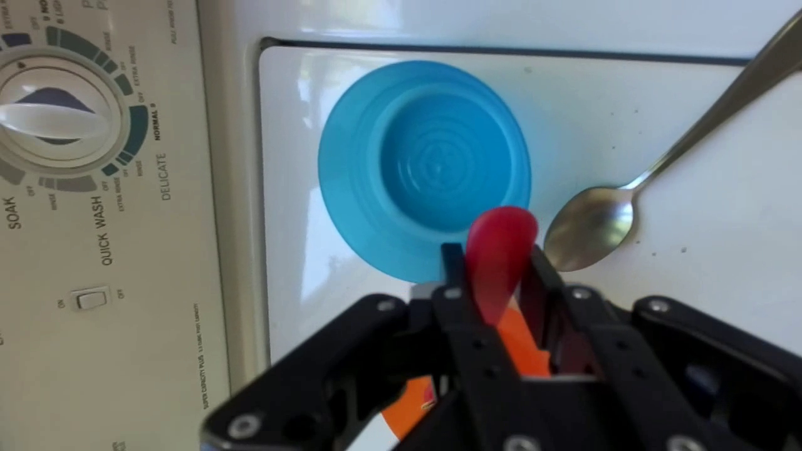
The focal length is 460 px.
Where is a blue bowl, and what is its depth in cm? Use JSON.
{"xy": [424, 155], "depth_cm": 27.9}
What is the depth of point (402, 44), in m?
0.272
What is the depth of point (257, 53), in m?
0.316
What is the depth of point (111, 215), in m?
0.298
